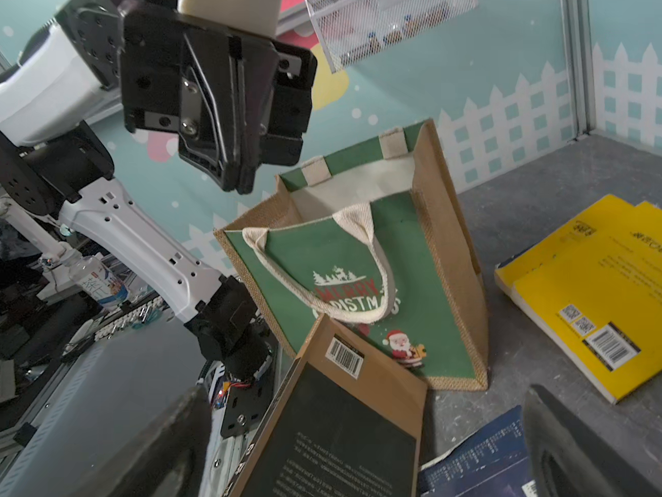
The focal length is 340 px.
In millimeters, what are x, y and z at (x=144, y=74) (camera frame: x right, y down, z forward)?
(-100, -89, 191)

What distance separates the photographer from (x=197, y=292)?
1.606 ft

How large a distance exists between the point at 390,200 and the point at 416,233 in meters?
0.039

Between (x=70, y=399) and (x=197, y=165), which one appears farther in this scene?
(x=70, y=399)

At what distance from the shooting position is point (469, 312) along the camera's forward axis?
1.206ft

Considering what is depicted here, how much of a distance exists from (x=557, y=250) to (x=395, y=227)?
0.881ft

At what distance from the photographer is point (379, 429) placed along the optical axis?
0.349 meters

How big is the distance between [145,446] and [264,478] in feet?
0.801

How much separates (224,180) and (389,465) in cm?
28.7

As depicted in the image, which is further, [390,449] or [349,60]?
[349,60]

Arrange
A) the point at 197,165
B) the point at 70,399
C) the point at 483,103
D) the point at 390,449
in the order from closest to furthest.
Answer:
the point at 197,165 < the point at 390,449 < the point at 483,103 < the point at 70,399

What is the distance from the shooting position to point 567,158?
0.622m

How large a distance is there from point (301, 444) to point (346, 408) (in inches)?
2.13

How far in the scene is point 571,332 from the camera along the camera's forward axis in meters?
0.347

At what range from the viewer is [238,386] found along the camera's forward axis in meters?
0.551

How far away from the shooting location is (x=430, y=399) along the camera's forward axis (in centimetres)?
40.8

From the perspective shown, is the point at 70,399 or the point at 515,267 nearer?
the point at 515,267

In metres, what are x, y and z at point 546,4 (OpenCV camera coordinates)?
(0.429, -0.452, 0.603)

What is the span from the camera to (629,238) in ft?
1.244

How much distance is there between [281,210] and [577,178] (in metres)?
0.528

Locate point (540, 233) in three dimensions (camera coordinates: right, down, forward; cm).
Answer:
(33.6, -2.4, 51.6)

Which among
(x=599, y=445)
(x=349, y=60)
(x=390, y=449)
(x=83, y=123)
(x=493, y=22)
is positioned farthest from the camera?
(x=493, y=22)

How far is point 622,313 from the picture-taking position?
337 mm
